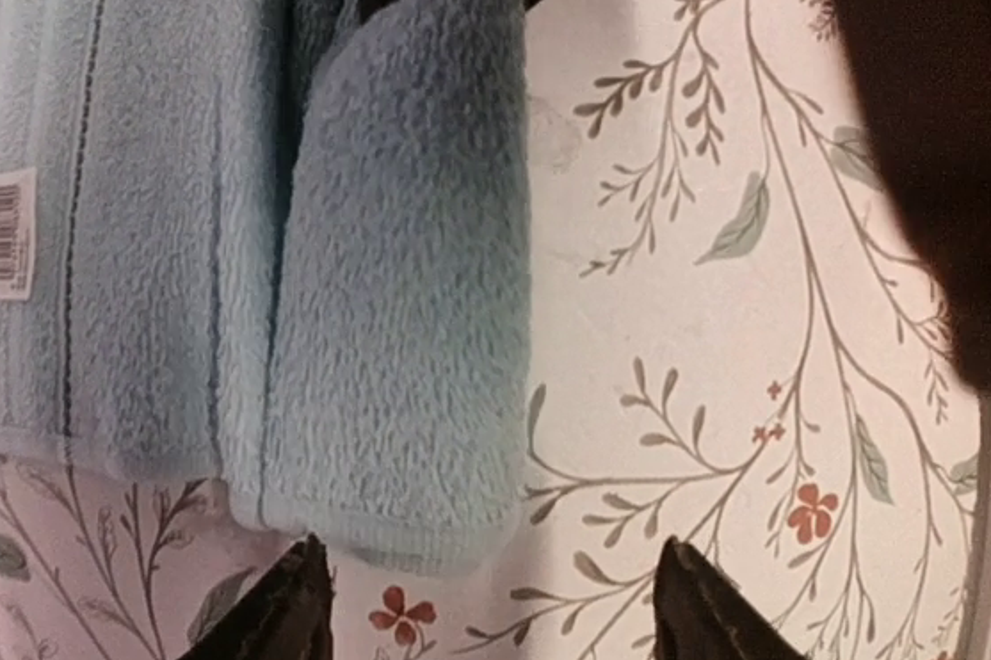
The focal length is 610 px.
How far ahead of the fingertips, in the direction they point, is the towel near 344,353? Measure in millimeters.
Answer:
About 16mm.
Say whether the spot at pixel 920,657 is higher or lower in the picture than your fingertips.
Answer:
The spot at pixel 920,657 is lower in the picture.
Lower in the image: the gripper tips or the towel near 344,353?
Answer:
The gripper tips are lower in the image.
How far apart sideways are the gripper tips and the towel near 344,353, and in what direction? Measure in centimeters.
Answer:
2.4cm to the left or so.
